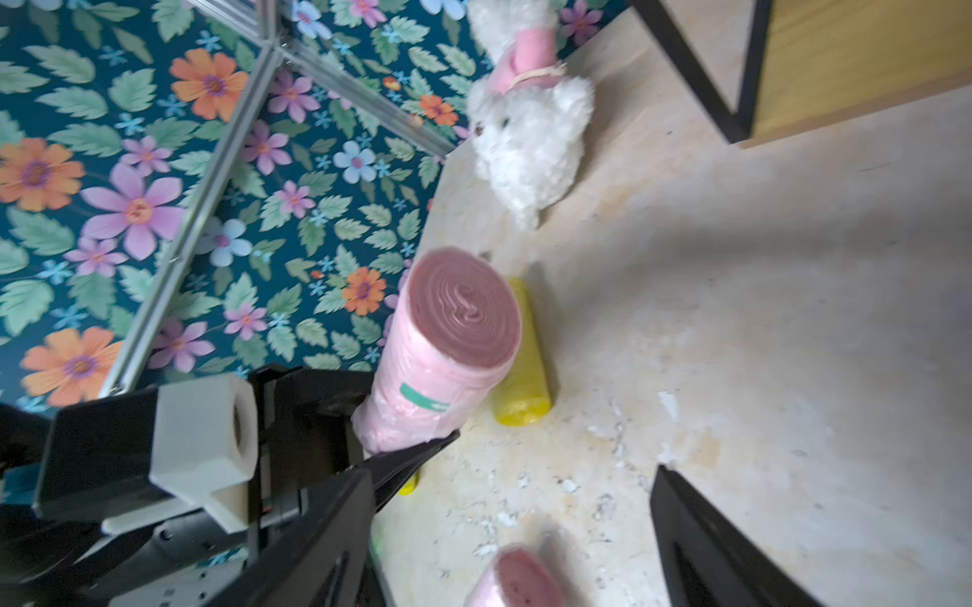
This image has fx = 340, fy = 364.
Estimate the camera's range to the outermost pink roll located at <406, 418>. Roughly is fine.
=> 6 inches
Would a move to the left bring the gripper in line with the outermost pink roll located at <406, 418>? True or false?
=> true
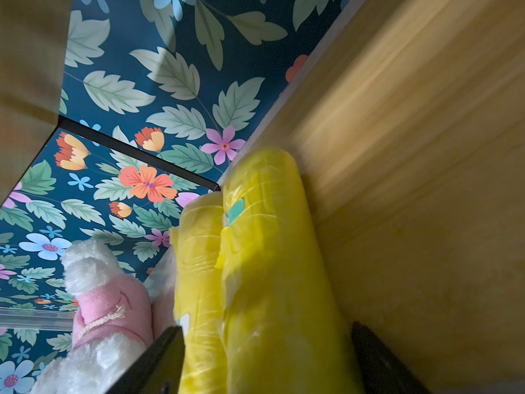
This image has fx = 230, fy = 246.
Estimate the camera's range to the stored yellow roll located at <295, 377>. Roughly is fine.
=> 3 inches
